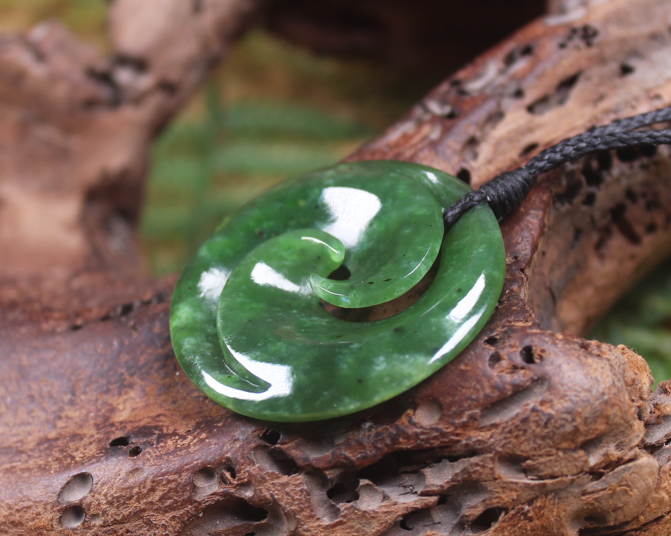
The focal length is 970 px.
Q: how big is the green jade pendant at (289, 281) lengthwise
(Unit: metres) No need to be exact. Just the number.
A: 0.04
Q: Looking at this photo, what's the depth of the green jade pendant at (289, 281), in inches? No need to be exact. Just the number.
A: 5
